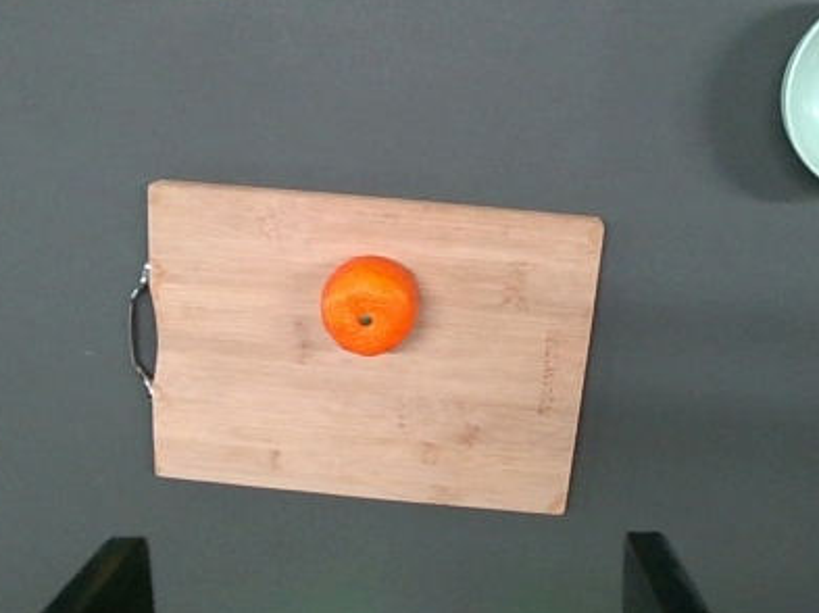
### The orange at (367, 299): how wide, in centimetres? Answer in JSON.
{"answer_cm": 7.2}

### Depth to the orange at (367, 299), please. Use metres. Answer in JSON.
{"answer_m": 0.539}

